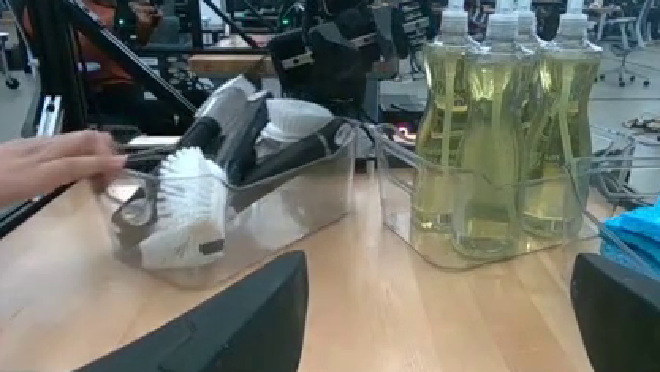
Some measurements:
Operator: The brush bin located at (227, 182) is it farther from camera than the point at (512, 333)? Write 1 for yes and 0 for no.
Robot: 1
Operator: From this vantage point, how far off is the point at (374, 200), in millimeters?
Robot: 667
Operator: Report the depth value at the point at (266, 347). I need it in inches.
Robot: 3.2
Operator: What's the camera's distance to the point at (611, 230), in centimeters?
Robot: 39.9
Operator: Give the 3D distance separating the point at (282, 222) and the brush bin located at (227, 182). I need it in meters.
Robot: 0.090
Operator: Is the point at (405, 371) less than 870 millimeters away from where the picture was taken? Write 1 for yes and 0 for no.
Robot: 1
